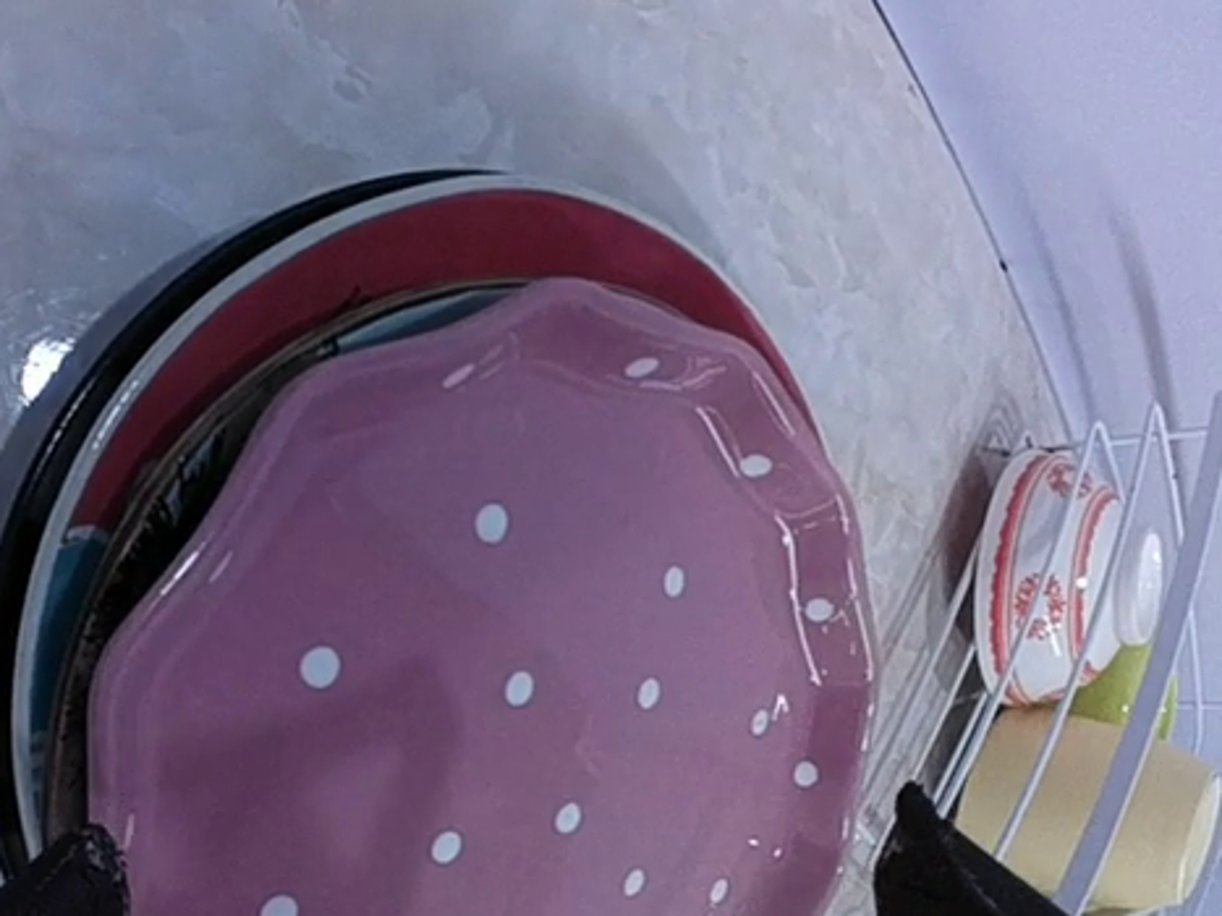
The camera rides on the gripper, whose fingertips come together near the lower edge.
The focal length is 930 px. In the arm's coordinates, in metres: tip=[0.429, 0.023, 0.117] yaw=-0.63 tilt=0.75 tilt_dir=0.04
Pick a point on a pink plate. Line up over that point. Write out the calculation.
Pink plate: pixel (477, 723)
Where the gripper would land: (289, 732)
Error right in the image ≈ 0.037 m
Error up in the image ≈ -0.006 m
Image right, in the arm's axes = (cos(yaw), sin(yaw)) = (cos(-0.63), sin(-0.63)) = (0.808, -0.589)
Image up, in the arm's axes = (-sin(yaw), cos(yaw)) = (0.589, 0.808)
Move = error right * image right + error up * image up = 0.037 * (0.808, -0.589) + (-0.006) * (0.589, 0.808) = (0.026, -0.027) m
New position = tip + move = (0.429, 0.023) + (0.026, -0.027) = (0.455, -0.004) m
Distance to move = sqrt(0.026^2 + (-0.027)^2) = 0.037 m
Lined up before the move (within 0.02 m)? 0.037 >= 0.02, so no
